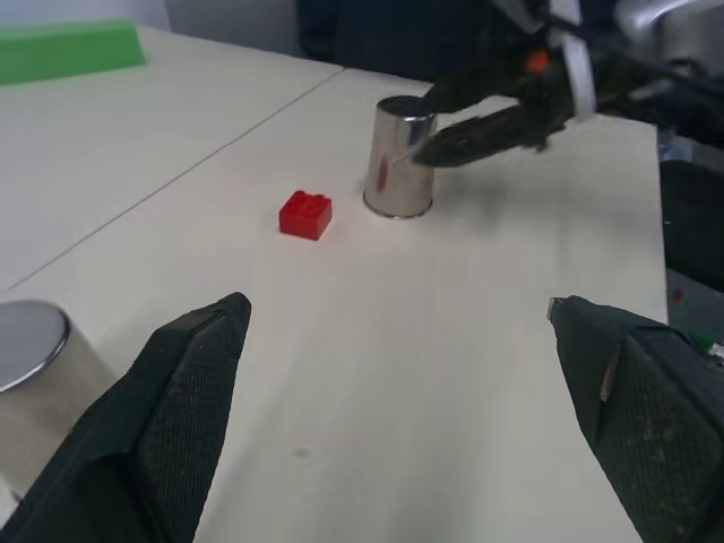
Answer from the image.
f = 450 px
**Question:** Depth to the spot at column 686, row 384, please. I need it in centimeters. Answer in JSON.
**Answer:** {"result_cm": 6.1}

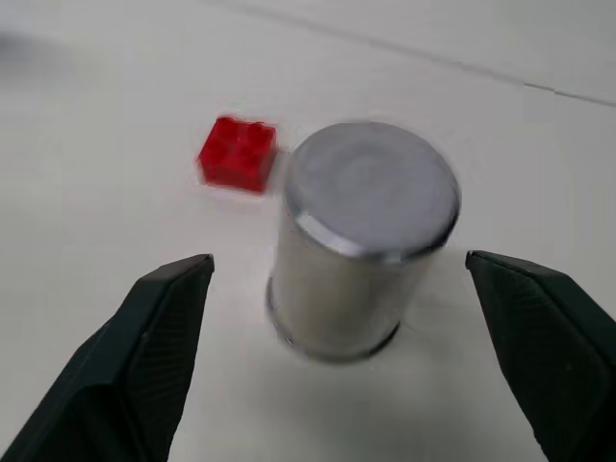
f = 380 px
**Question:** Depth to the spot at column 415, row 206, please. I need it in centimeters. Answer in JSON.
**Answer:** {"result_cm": 10.6}

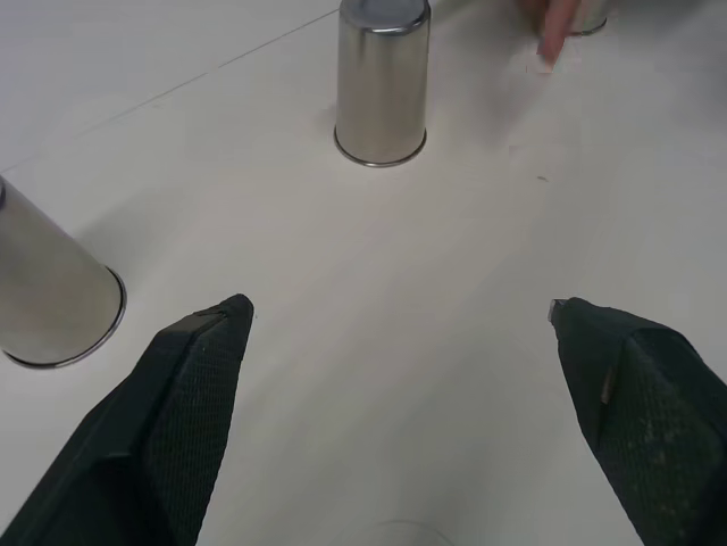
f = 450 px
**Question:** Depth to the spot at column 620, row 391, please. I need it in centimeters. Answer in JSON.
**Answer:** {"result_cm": 7.3}

